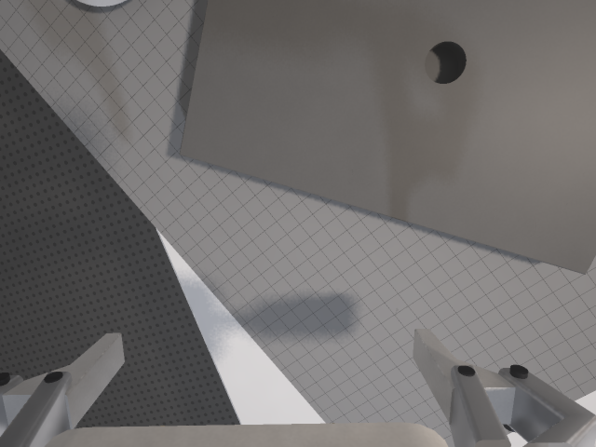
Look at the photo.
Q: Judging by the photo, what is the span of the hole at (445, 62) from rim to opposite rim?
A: ~15mm.
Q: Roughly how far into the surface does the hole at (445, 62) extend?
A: ~11mm.
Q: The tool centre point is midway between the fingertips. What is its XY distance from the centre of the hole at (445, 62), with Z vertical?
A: ~118mm.
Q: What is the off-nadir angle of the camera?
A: ~16 deg.
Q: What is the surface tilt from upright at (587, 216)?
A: ~90 deg.
